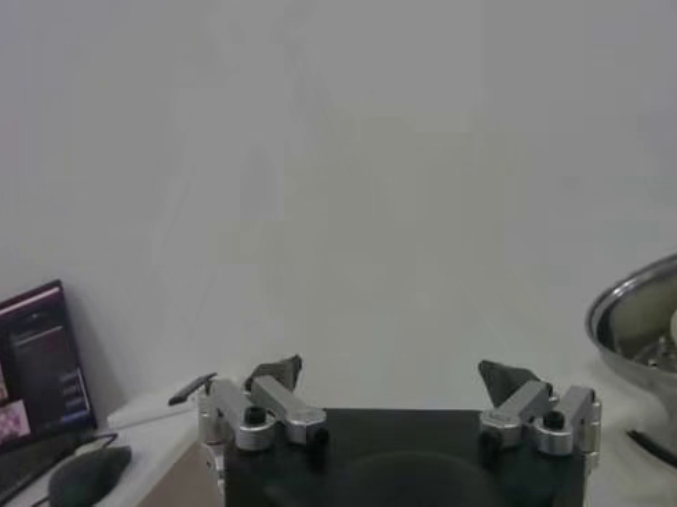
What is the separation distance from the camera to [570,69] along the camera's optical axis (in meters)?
0.58

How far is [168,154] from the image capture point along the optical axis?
0.73 meters

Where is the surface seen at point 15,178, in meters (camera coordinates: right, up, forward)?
(-0.535, 0.125, 0.793)

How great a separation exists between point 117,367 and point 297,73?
1.862 ft

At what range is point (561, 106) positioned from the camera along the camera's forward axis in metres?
0.59

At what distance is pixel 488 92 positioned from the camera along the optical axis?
60.7 centimetres

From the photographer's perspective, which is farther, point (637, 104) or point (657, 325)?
point (637, 104)

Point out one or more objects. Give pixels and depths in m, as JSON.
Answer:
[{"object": "dark mouse", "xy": [83, 476], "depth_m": 0.495}, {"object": "lit screen", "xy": [6, 379], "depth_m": 0.799}]

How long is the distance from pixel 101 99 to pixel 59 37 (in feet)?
0.38

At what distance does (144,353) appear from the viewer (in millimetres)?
783

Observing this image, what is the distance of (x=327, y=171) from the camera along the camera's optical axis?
67.6 centimetres

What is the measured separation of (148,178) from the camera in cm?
74.2

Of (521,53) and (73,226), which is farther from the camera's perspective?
(73,226)

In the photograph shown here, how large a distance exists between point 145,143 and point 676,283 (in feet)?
2.41

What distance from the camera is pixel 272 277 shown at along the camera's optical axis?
71.7 centimetres

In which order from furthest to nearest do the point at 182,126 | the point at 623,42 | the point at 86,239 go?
the point at 86,239 → the point at 182,126 → the point at 623,42

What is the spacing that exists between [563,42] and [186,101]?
21.45 inches

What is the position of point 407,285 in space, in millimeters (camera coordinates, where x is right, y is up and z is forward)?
(104, -48, 671)
